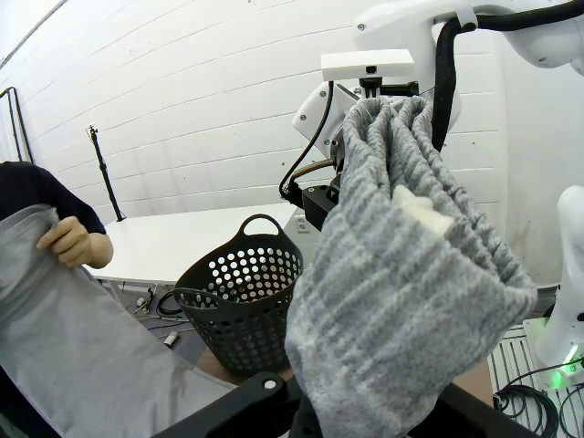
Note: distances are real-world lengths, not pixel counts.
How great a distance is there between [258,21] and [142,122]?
102.1 centimetres

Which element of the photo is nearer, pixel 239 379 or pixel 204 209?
pixel 239 379

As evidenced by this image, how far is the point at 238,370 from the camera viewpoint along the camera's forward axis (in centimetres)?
58.0

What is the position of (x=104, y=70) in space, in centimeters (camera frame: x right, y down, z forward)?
(-132.8, -108.7, 190.9)

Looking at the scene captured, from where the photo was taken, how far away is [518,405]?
0.485 m

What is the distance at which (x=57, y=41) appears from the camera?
6.138 feet

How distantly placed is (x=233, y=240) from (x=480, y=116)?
145.4 centimetres

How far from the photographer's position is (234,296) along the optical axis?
28.08 inches

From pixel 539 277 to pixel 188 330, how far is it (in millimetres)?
2369

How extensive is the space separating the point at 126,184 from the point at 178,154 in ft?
1.859

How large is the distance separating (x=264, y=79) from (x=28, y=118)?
7.920 feet

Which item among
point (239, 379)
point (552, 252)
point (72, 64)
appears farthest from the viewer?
point (72, 64)

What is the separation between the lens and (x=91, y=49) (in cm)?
185.6

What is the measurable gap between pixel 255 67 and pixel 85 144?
154.1 centimetres

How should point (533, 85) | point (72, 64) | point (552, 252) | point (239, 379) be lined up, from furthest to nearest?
point (72, 64)
point (552, 252)
point (533, 85)
point (239, 379)

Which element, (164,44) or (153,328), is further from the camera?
(153,328)

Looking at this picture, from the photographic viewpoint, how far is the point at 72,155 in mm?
2302

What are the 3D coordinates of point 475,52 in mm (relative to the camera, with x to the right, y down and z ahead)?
(927, -856, 1312)

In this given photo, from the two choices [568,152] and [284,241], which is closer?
[284,241]

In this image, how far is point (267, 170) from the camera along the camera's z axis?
6.217ft

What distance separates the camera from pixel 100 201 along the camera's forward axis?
94.60 inches

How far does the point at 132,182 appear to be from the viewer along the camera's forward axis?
2210 millimetres

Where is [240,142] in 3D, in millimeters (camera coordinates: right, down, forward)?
(-296, -472, 1881)
